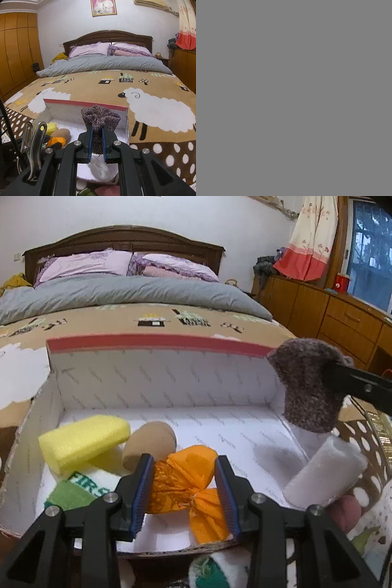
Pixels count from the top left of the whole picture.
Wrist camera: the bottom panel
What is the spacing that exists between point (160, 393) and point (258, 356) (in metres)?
0.116

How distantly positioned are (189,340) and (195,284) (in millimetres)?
846

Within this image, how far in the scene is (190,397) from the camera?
234 mm

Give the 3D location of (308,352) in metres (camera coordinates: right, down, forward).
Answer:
(0.079, -0.029, 0.122)

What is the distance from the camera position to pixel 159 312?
0.660m

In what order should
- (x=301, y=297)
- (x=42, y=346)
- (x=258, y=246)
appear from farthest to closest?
(x=258, y=246) > (x=301, y=297) > (x=42, y=346)

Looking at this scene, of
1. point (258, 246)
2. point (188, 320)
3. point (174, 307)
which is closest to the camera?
point (188, 320)

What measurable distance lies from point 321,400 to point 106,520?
152mm

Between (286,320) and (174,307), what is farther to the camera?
(286,320)

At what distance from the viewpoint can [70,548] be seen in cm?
4.9

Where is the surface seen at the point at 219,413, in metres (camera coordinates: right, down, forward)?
(0.028, 0.027, 0.238)

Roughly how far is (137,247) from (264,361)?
2.040 metres

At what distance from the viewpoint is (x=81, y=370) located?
17.8cm

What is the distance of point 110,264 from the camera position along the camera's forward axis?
1101 millimetres

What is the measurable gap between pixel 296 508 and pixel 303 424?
7.7cm

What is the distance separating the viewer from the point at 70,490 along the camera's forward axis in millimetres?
95

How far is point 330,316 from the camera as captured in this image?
122.2 centimetres

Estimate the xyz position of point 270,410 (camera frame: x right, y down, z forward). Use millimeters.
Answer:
(104, 25, 263)

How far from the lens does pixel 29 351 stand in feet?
1.052

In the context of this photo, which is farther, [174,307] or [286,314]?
[286,314]

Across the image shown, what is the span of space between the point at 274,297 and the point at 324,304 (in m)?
0.643

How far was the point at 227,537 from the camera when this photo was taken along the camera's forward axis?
89 millimetres

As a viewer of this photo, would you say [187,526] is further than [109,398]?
No
